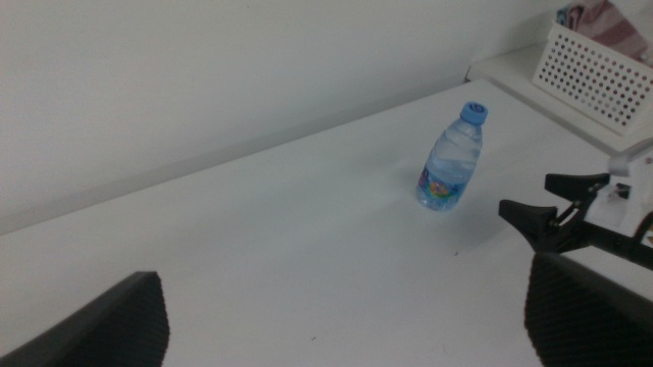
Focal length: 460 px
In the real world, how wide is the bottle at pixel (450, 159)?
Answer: The bottle at pixel (450, 159): about 6.2 cm.
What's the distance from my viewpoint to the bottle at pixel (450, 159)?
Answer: About 61.0 cm.
